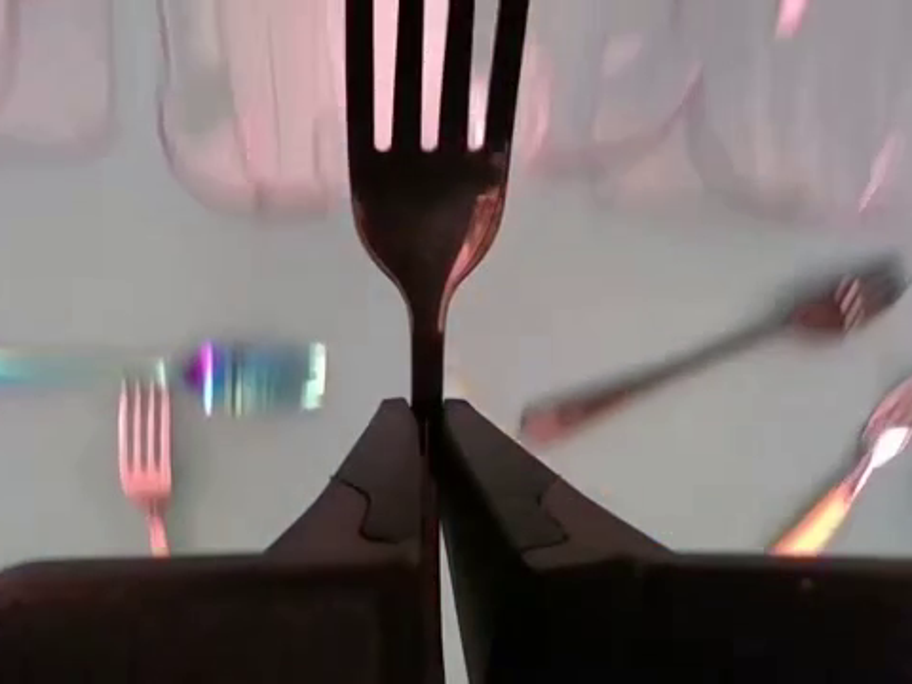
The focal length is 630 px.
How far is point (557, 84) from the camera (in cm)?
29.4
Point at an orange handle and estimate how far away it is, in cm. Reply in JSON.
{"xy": [814, 531], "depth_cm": 31.8}
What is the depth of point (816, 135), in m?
0.300
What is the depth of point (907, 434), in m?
0.315
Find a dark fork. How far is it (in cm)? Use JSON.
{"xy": [835, 306], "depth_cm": 30.3}
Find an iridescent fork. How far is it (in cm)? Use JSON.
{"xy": [143, 392], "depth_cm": 29.8}
